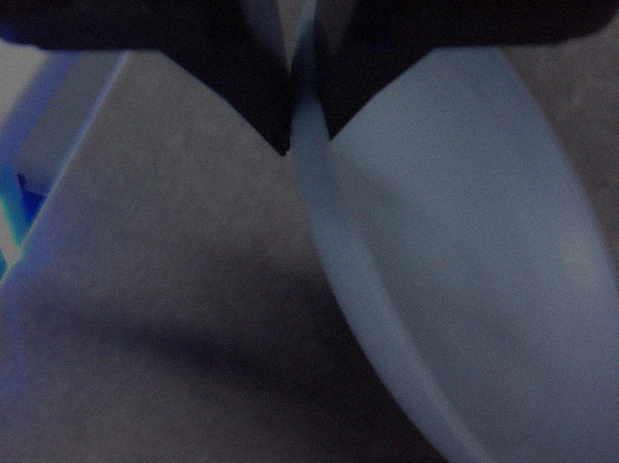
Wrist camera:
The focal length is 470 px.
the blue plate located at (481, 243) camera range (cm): 20.1
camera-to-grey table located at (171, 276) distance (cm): 17.0
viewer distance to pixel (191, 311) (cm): 16.7
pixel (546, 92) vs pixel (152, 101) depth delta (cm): 8.8
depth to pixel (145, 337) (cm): 15.9
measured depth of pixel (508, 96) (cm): 21.4
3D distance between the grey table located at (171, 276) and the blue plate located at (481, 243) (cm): 12.7
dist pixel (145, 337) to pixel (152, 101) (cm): 9.9
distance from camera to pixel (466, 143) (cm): 20.8
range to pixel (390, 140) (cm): 18.7
